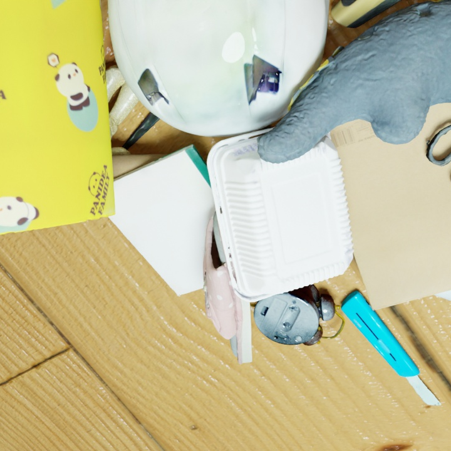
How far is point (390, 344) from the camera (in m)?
0.738
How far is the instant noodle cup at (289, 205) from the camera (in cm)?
57.5
